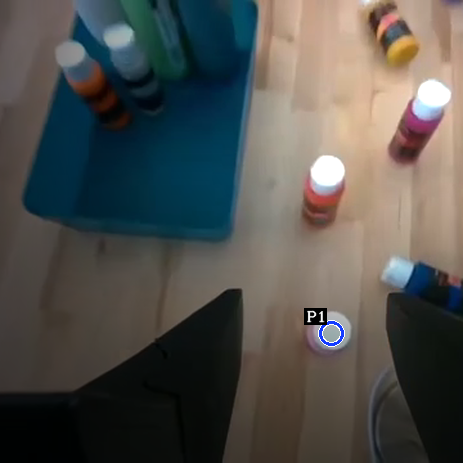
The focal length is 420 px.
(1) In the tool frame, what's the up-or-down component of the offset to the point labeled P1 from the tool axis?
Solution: Down: 109 millimeters.
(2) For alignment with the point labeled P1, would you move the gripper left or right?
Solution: Right.
